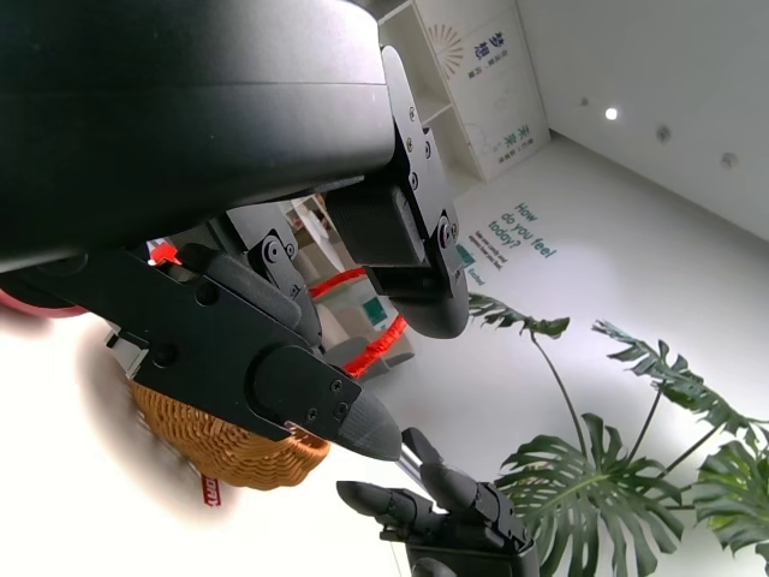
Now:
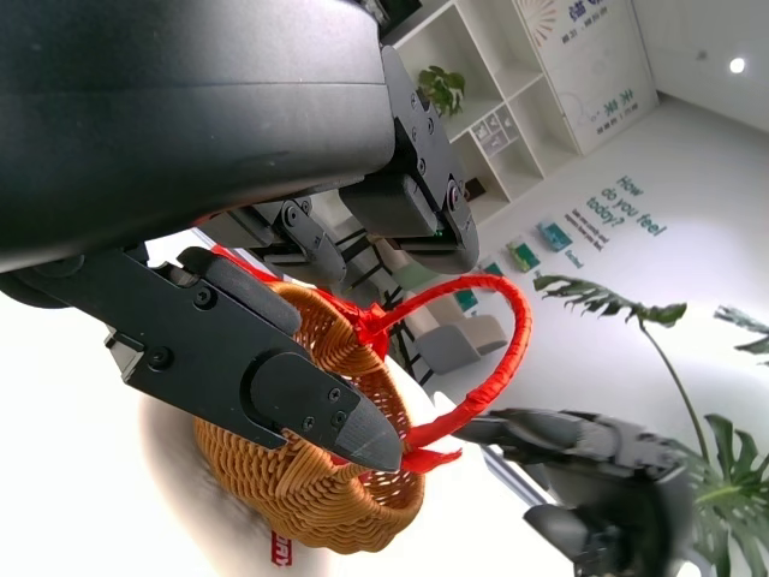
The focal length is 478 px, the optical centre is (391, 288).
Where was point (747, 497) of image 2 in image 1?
[614, 483]
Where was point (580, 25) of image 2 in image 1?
[485, 64]
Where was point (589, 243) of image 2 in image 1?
[490, 262]
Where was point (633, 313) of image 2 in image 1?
[526, 325]
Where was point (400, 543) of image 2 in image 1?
[311, 510]
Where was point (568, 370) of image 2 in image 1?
[470, 381]
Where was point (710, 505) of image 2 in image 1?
[584, 492]
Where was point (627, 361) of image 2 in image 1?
[521, 371]
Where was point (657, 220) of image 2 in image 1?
[549, 244]
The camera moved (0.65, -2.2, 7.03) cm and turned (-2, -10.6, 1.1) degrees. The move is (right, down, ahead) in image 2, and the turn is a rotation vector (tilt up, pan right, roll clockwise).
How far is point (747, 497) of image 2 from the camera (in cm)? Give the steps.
Match in image 1: (614, 483)
Lens distortion: small
Without the rotation = (614, 483) rotated by (2, 10.6, -1.1) degrees = (733, 479)
Disparity in y = 479 − 497 = -18 px
Pixels from centre = 479 − 288 = 191 px
Depth = (focal length × move down − pixels from centre × move ahead) / disparity = (478 × (-2.2) − 191 × 7.03) / (-18) = (-1051.6 − 1342.73) / (-18) = -2394.33 / (-18) = 133.0 cm
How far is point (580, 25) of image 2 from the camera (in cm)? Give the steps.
Match in image 1: (485, 64)
Lens distortion: small
Without the rotation = (485, 64) rotated by (2, 10.6, -1.1) degrees = (579, 27)
Disparity in y = 27 − 25 = 2 px, too small to triangulate
Depth by eye ≈ 329.4 cm
